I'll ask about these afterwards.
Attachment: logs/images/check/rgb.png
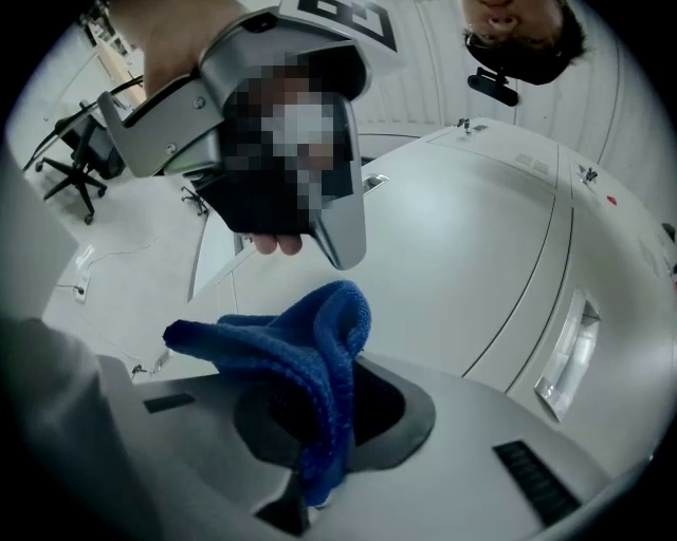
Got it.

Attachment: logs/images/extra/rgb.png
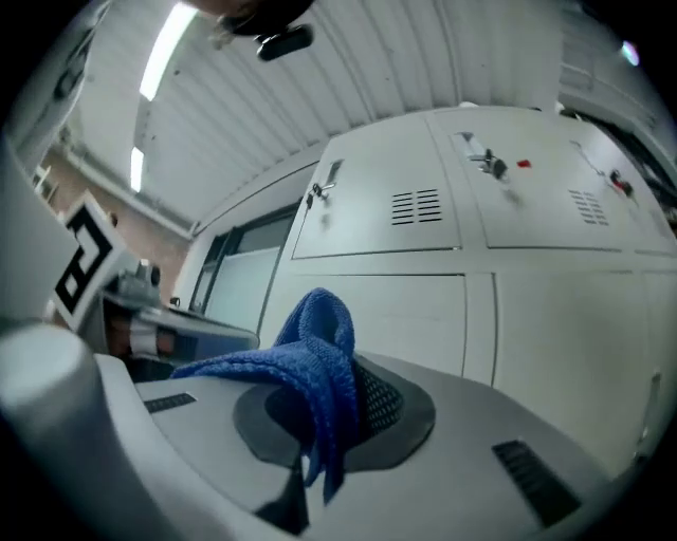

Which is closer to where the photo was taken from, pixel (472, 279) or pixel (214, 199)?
Pixel (472, 279)
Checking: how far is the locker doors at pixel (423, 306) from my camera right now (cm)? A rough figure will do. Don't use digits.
Sixteen centimetres
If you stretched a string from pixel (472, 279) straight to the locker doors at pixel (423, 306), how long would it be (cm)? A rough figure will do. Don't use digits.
Six centimetres
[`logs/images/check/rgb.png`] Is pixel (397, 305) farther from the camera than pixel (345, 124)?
Yes
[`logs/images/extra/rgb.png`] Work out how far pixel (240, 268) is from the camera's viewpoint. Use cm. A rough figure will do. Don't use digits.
One hundred ninety-eight centimetres
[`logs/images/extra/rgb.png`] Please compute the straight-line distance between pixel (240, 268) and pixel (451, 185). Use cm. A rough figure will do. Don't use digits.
Two hundred thirty-five centimetres
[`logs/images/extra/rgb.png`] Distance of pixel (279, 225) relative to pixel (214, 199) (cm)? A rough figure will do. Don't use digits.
One hundred fifty centimetres
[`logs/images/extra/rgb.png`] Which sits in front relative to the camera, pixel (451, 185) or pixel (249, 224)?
Pixel (451, 185)
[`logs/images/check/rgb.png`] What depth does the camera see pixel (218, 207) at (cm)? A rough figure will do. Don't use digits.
Nine centimetres
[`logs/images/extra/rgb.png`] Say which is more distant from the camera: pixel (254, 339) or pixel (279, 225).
Pixel (279, 225)
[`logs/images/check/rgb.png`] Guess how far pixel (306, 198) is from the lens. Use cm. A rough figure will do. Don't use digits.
Seven centimetres
